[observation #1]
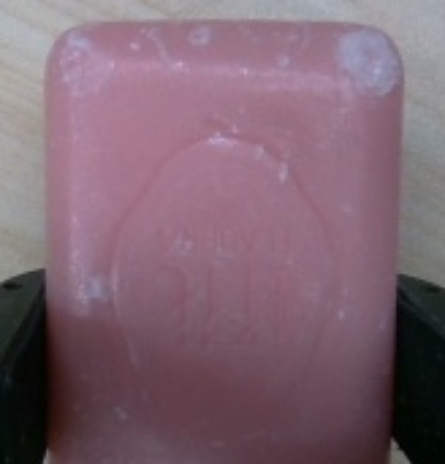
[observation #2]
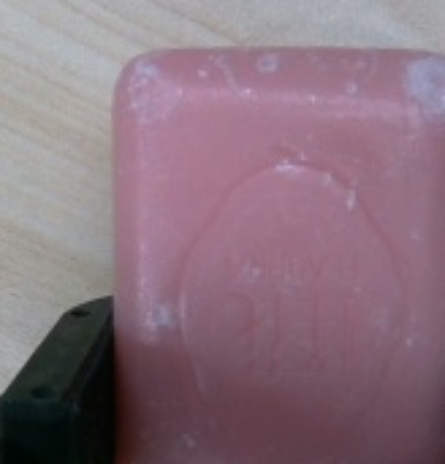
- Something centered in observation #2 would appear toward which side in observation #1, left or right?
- left
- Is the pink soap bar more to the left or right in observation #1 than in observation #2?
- left
